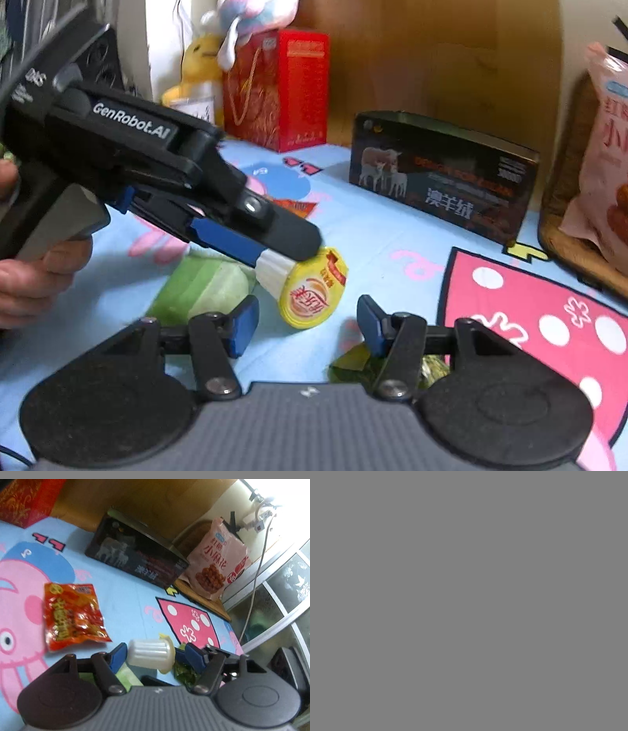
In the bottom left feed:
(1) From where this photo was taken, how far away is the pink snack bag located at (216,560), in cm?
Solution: 39.0 centimeters
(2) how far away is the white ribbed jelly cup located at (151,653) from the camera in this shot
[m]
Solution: 0.138 meters
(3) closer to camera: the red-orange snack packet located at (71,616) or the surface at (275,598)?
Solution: The red-orange snack packet located at (71,616)
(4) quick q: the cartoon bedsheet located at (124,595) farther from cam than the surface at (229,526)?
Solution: Nope
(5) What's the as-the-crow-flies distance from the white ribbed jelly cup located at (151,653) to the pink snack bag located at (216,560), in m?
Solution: 0.367 meters
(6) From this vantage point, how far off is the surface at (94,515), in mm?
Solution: 281 millimeters
